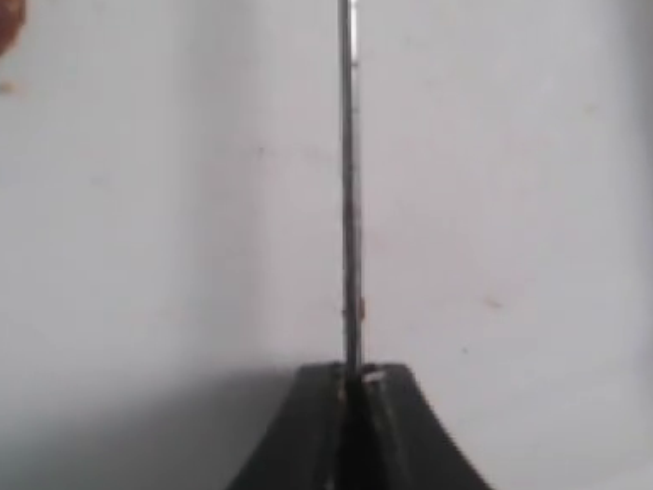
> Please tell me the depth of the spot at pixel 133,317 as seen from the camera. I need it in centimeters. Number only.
11.6
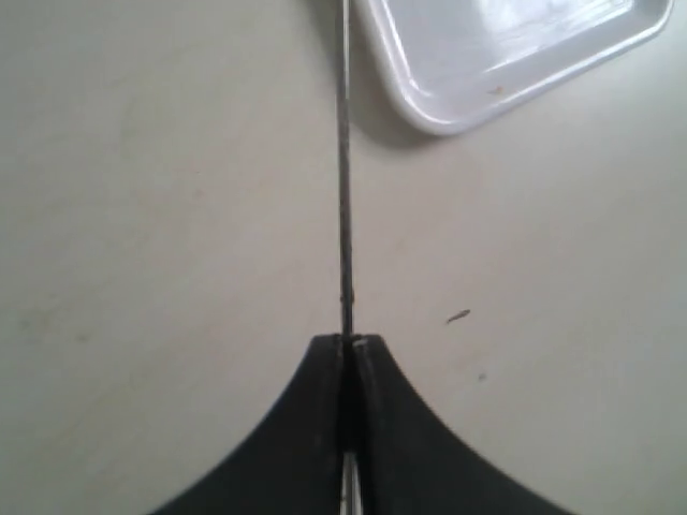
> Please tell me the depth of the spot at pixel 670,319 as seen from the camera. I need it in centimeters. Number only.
30.9
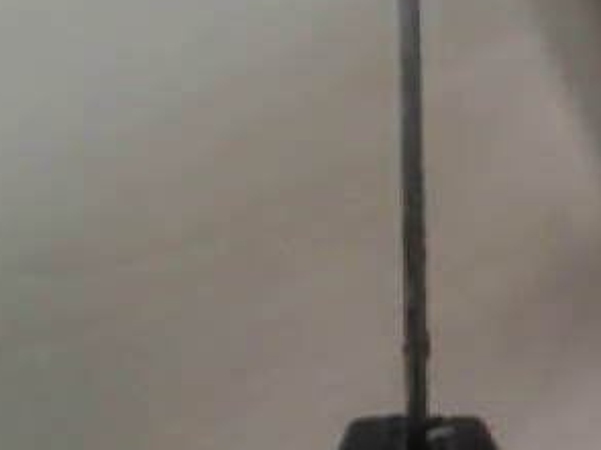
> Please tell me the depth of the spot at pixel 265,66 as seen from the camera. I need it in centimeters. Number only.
25.1
